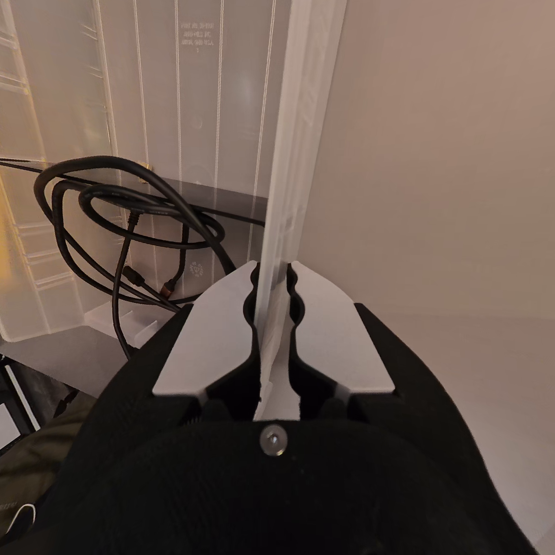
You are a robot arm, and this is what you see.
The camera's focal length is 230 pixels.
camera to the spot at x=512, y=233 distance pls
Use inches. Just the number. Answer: 5.3
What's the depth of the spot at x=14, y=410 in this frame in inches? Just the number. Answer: 57.7
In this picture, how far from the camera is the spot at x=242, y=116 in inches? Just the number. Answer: 6.4
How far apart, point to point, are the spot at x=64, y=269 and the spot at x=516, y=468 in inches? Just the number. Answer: 16.3
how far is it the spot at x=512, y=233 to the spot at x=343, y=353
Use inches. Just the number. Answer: 5.4
